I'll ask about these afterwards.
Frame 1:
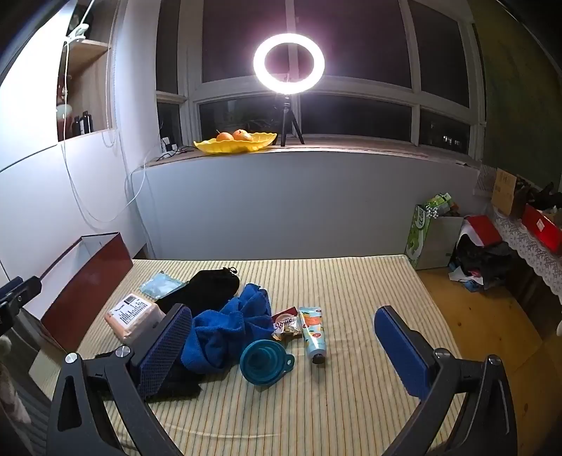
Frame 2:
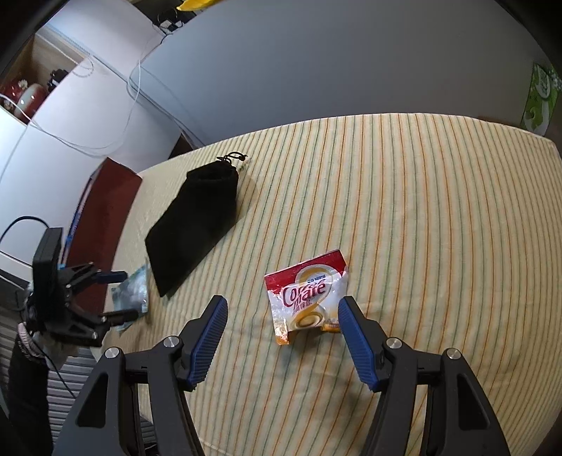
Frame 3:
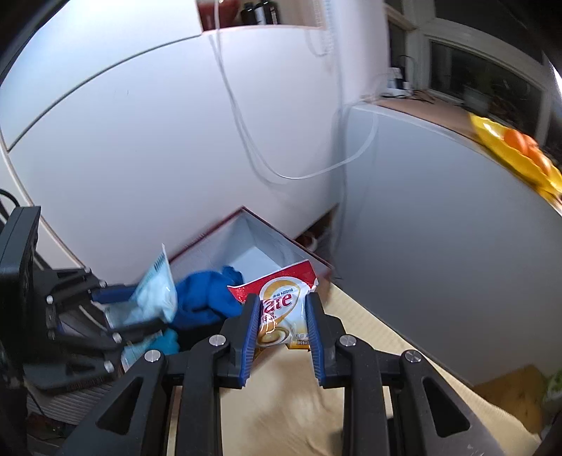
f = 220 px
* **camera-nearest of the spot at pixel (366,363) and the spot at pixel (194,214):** the spot at pixel (366,363)
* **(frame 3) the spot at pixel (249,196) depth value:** 41.6 cm
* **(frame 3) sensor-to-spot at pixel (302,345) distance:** 12.1 cm
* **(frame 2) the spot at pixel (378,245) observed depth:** 14.7 cm
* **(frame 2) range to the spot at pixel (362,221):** 15.7 cm
